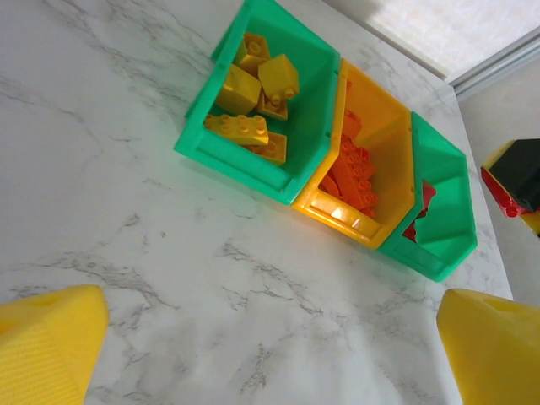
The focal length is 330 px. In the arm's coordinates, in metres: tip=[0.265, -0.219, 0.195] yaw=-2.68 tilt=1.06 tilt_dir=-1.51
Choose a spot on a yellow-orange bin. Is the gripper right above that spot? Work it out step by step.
Yellow-orange bin: pixel (385, 134)
Going straight down, the gripper lands at: (125, 328)
Error right in the picture: about 0.267 m
Error up in the picture: about 0.245 m
Picture right, in the arm's axes = (cos(yaw), sin(yaw)) = (cos(-2.68), sin(-2.68)) = (-0.895, -0.445)
Picture up, in the arm's axes = (-sin(yaw), cos(yaw)) = (0.445, -0.895)
Move = error right * picture right + error up * picture up = 0.267 * (-0.895, -0.445) + 0.245 * (0.445, -0.895) = (-0.130, -0.338) m
Target = tip + move = (0.265, -0.219) + (-0.130, -0.338) = (0.135, -0.557) m
Distance to move = sqrt((-0.130)^2 + (-0.338)^2) = 0.362 m
Lined up (within 0.02 m)? 0.362 >= 0.02, so no
